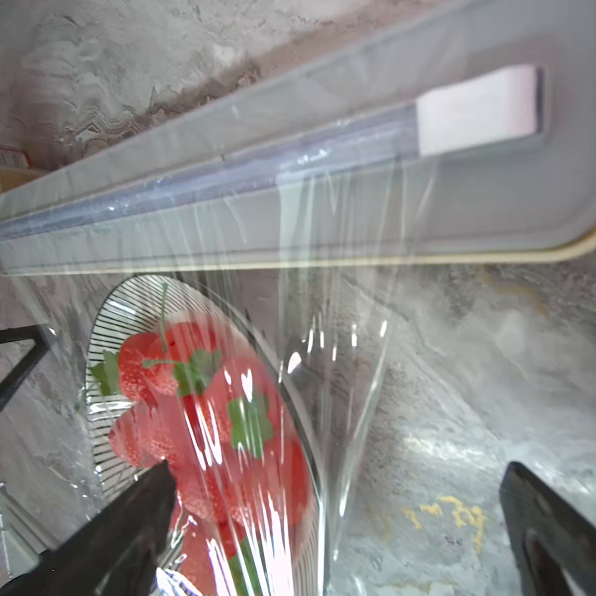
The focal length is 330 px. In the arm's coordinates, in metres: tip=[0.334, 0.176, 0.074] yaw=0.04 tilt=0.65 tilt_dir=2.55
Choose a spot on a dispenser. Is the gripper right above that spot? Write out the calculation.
Dispenser: at (371, 180)
Where the gripper would land: (409, 402)
Error right in the image ≈ 0.011 m (as if seen from straight overhead; perspective puts the point's pixel left of the landing spot)
Error up in the image ≈ 0.078 m
Image right, in the arm's axes = (cos(yaw), sin(yaw)) = (cos(0.04), sin(0.04)) = (0.999, 0.040)
Image up, in the arm's axes = (-sin(yaw), cos(yaw)) = (-0.040, 0.999)
Move = error right × image right + error up × image up = 0.011 × (0.999, 0.040) + 0.078 × (-0.040, 0.999) = (0.008, 0.078) m
Goal = tip + move = (0.334, 0.176) + (0.008, 0.078) = (0.342, 0.254) m
Length of the move = √(0.008² + 0.078²) = 0.078 m
Lined up (within 0.02 m)? 0.078 ≥ 0.02, so no
